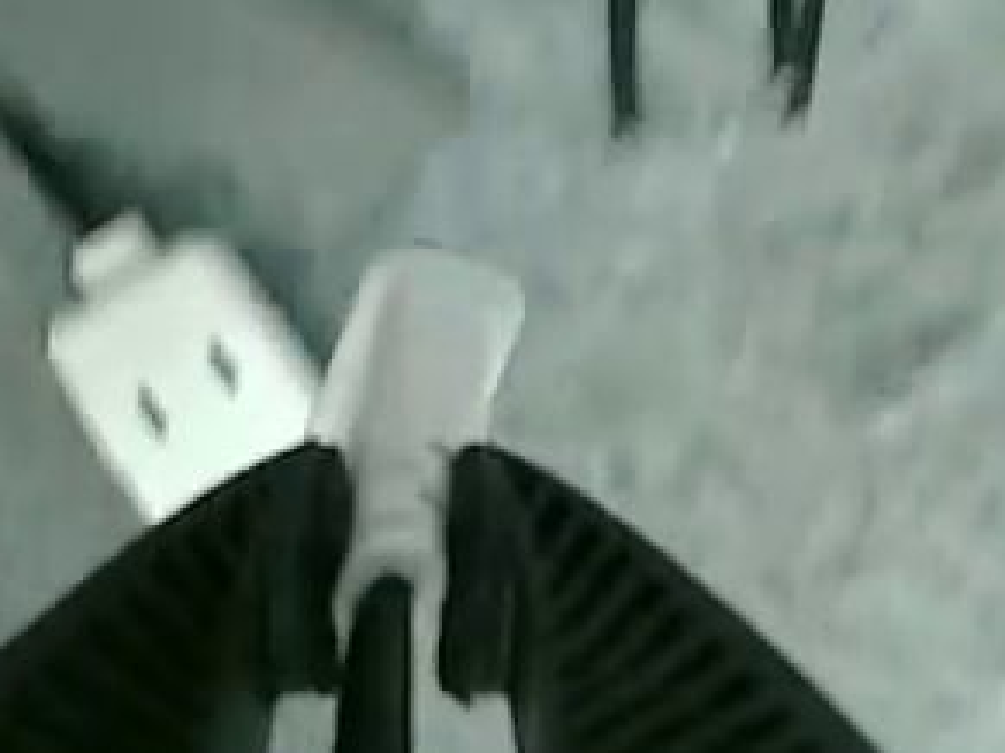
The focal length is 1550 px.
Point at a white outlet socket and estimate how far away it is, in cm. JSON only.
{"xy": [170, 374], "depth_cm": 22.1}
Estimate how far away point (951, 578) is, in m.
0.247
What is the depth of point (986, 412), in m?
0.249
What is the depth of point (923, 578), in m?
0.246
